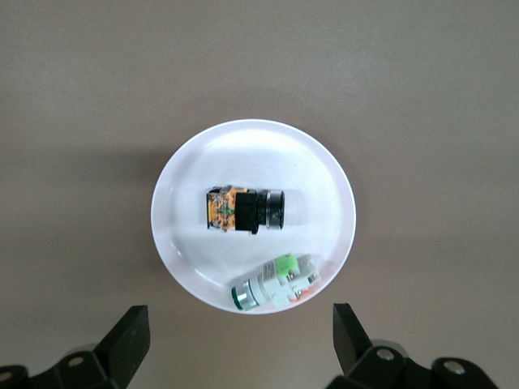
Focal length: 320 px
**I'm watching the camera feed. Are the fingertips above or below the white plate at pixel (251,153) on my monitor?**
below

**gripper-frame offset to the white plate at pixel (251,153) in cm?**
0.3 to the right / 8.3 up / 13.0 forward

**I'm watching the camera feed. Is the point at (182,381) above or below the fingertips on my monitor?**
below

